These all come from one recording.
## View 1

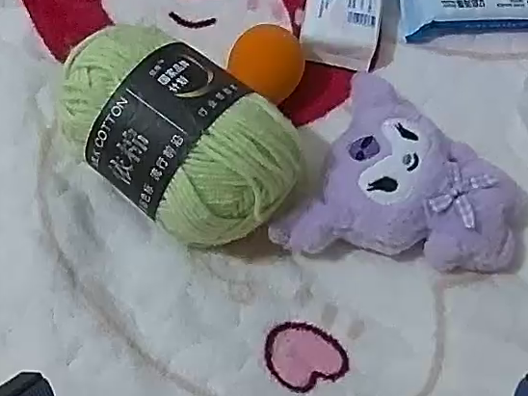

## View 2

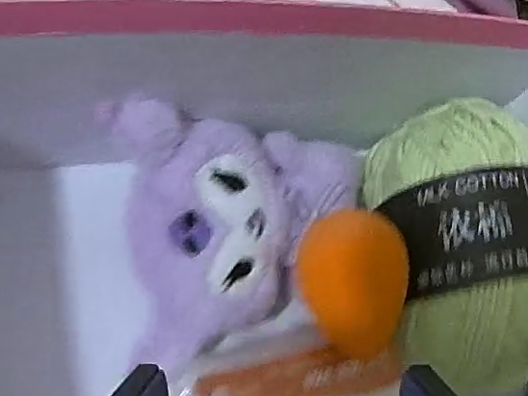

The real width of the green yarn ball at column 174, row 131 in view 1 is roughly seven centimetres.
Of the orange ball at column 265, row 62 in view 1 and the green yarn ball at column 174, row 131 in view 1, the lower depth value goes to the green yarn ball.
